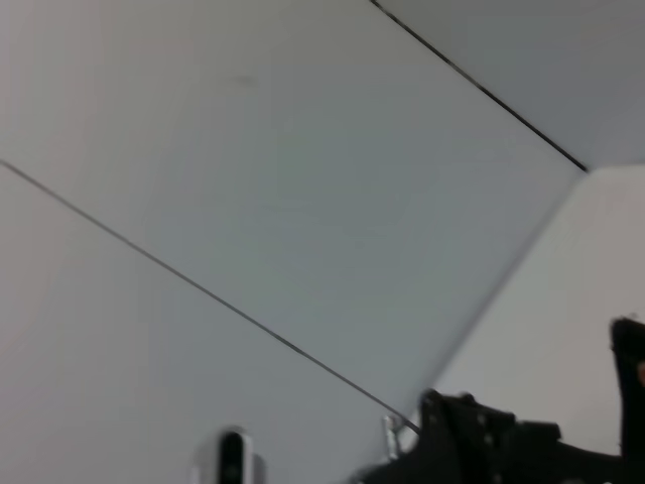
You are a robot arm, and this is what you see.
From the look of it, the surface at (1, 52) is 64 centimetres from the camera.
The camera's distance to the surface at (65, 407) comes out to 69 centimetres.
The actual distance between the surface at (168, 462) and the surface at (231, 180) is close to 34 centimetres.
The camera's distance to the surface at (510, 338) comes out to 76 centimetres.
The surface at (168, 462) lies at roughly 72 centimetres from the camera.
